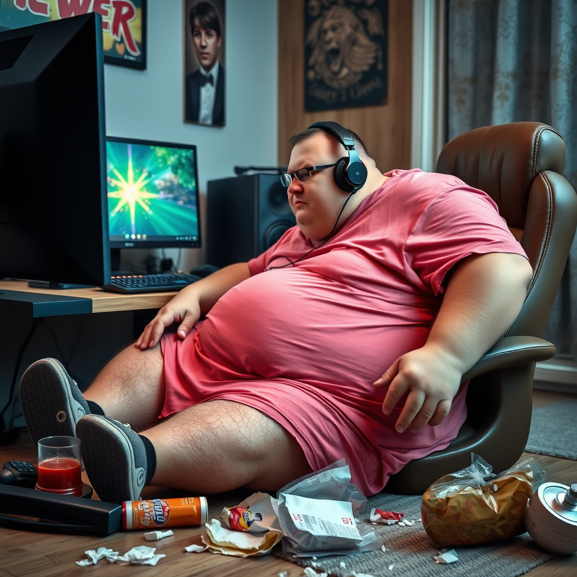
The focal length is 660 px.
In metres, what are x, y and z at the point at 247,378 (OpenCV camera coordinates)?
(-0.09, 0.20, 1.45)

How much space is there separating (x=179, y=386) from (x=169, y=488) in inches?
8.9

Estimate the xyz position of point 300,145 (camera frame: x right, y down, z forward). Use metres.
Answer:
(0.03, -0.35, 1.62)

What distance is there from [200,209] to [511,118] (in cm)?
128

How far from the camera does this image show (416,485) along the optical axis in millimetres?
1419

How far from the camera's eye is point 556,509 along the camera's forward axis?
3.74 feet

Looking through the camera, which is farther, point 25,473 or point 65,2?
point 65,2

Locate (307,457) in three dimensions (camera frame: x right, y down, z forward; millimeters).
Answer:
(38, 333, 1306)

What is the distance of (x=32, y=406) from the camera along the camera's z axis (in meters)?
1.34

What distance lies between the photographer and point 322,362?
1.38 meters

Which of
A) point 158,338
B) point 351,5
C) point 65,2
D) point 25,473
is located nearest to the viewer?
point 25,473

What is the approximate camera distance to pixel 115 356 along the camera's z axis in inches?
63.2

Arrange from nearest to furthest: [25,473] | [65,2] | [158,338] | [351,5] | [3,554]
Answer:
[3,554]
[25,473]
[158,338]
[65,2]
[351,5]

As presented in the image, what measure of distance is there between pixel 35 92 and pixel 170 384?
694mm

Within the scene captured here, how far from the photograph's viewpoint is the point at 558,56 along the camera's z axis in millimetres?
2443

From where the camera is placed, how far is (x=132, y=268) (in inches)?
99.0

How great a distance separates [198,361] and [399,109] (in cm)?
170

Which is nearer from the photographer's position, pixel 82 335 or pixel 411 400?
pixel 411 400

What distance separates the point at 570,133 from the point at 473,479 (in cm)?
174

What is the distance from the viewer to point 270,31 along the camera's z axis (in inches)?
120

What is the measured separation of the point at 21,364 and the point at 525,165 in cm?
166

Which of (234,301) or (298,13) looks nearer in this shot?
(234,301)

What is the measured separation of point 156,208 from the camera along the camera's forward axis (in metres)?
2.30
